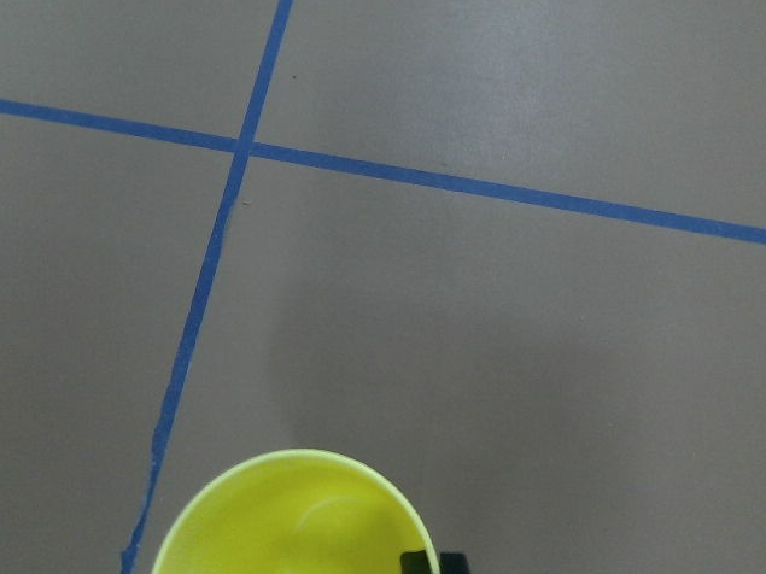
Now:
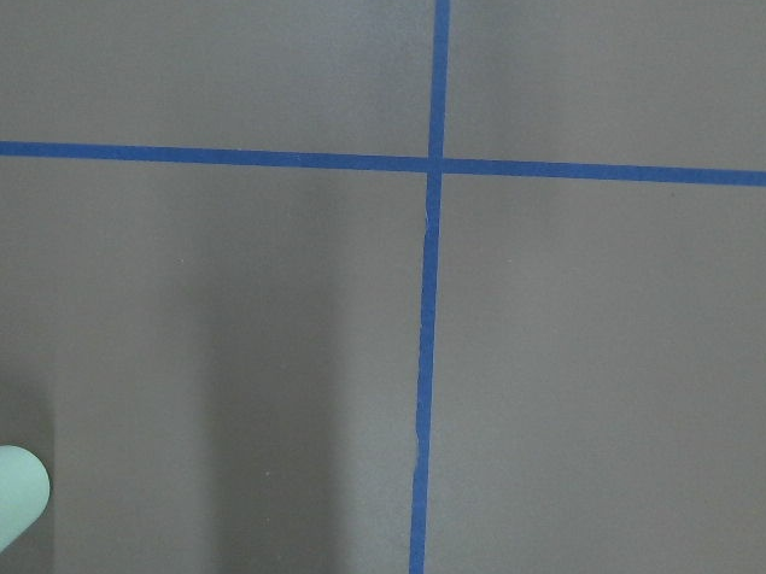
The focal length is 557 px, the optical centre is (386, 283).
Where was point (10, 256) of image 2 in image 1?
[386, 284]
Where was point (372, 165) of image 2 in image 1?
out of view
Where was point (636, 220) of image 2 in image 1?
out of view
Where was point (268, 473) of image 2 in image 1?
out of view
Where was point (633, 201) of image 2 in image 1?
out of view
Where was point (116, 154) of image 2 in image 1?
[516, 195]
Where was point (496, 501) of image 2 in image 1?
out of view
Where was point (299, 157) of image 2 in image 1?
[717, 225]
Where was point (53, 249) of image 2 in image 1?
[436, 283]
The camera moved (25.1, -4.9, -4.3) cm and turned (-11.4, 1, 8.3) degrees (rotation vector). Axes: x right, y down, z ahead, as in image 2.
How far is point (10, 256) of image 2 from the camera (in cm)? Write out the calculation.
Same point in image 1: (386, 284)
Lens distortion: small
Without the rotation = (386, 284) rotated by (11.4, -1, -8.3) degrees = (368, 173)
Disparity in x = 368 - 10 = 358 px
Pixels from centre = 368 - 386 = -18 px
Depth = (focal length · move right - pixels from centre · move ahead) / disparity = (557 · 25.1 - (-18) · (-4.3)) / 358 = (13980.7 - 77.4) / 358 = 13903.3 / 358 = 38.8 cm
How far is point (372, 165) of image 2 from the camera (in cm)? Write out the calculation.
Same point in image 1: out of view, so can't triangulate
Depth by eye ≈ 38.1 cm
